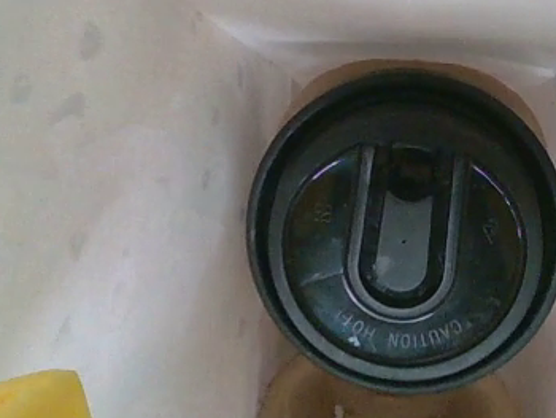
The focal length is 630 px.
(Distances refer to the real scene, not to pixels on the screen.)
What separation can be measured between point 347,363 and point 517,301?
47 mm

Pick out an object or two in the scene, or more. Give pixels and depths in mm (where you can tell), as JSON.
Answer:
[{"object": "white paper bag", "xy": [62, 143]}, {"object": "takeout coffee", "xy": [407, 228], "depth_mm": 156}]

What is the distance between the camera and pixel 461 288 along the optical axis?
15.6 cm

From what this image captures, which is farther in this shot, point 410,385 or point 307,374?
point 307,374

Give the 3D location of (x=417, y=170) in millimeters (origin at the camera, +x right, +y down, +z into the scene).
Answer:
(35, -10, 154)

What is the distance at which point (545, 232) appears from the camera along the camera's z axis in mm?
156

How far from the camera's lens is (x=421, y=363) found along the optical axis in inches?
6.38

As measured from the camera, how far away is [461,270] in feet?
0.510

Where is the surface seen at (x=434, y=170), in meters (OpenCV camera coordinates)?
(0.039, -0.009, 0.153)

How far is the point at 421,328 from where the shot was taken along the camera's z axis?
160 mm

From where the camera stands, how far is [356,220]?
15.8cm

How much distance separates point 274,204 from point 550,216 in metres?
0.072

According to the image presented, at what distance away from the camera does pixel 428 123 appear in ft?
0.497

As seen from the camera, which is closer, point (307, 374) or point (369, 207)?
point (369, 207)

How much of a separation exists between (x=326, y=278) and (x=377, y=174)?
3.1 cm

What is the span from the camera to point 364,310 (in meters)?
0.162

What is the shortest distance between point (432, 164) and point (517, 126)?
0.078 feet
